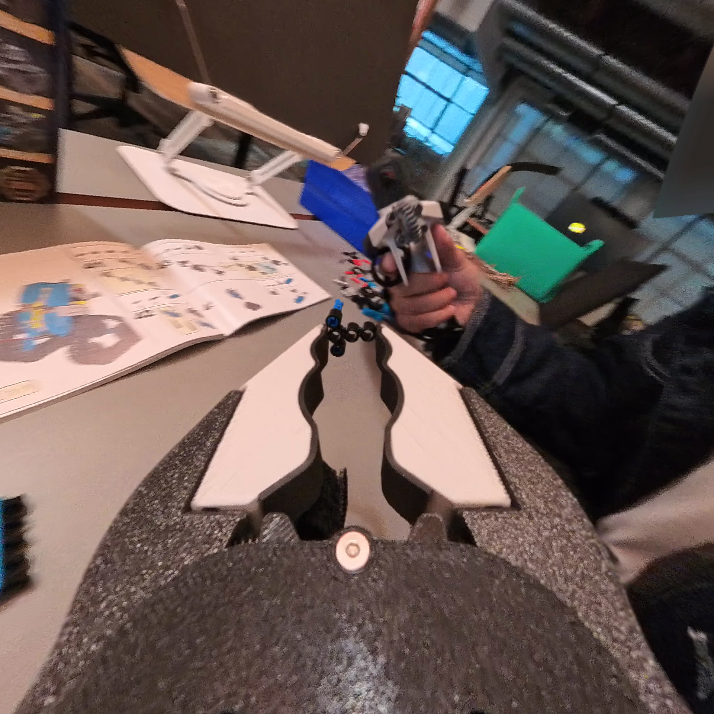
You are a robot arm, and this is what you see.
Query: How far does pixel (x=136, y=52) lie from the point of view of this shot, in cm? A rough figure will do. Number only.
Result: 26
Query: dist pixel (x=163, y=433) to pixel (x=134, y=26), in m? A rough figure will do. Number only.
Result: 0.34
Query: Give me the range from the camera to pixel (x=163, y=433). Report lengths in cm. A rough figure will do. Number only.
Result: 19
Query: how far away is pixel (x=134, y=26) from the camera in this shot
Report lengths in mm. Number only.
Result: 251
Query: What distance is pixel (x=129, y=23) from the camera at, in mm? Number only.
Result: 248
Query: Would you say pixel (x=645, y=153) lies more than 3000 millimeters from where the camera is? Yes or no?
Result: yes
